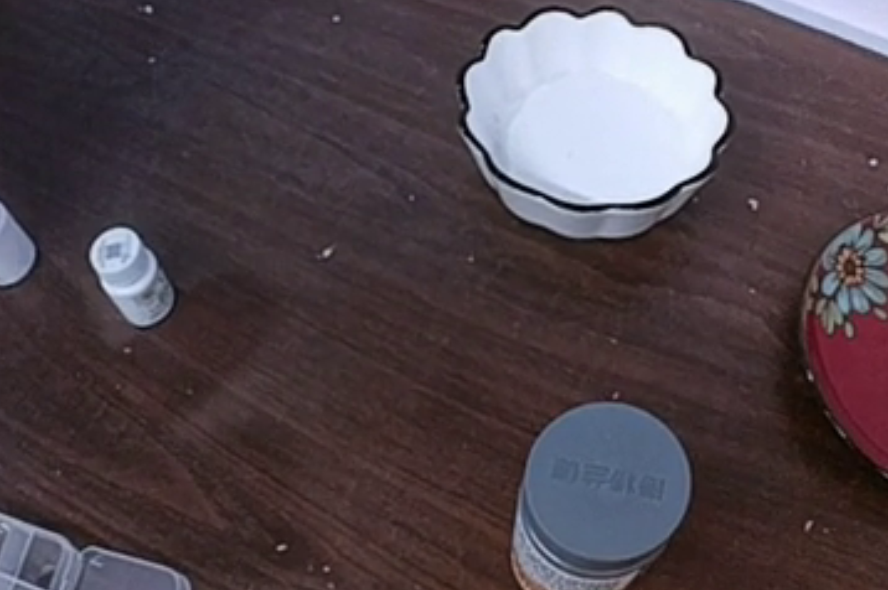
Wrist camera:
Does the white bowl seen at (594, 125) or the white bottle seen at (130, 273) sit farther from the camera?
The white bowl.
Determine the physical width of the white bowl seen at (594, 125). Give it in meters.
0.135 m.
